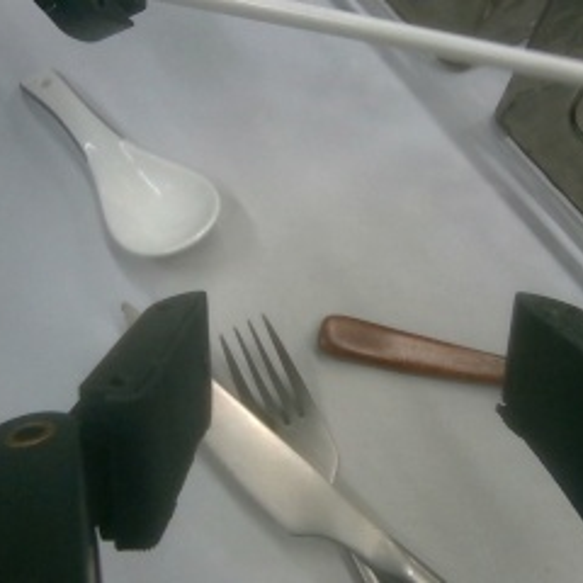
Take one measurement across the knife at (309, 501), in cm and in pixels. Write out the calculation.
Physical size ~ 1.9 cm
Endpoints: (286, 529), (326, 483)
Apparent size = sqrt((326 - 286)**2 + (529 - 483)**2) = 61 px
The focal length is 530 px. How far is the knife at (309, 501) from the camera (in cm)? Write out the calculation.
Distance = focal length * physical size / apparent size = 530 * 1.9 / 61 = 16.5 cm
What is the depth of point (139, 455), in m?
0.070
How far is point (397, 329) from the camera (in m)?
0.199
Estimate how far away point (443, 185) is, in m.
0.233
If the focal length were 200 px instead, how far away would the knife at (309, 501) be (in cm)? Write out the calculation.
Distance = focal length * physical size / apparent size = 200 * 1.9 / 61 = 6.2 cm
